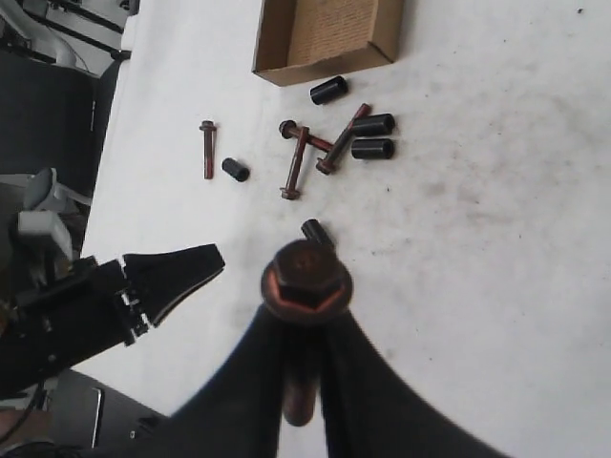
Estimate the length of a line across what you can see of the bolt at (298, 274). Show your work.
Physical size ~ 1.9 cm
Edge pixels: (282, 247), (326, 321)
Apparent size = sqrt((326 - 282)**2 + (321 - 247)**2) = 86 px
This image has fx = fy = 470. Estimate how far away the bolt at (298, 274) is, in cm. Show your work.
Distance = focal length * physical size / apparent size = 470 * 1.9 / 86 = 10.4 cm
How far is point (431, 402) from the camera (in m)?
0.337
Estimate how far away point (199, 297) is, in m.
0.541
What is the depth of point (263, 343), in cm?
9.3
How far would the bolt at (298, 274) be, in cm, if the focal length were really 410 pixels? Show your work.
Distance = focal length * physical size / apparent size = 410 * 1.9 / 86 = 9.1 cm
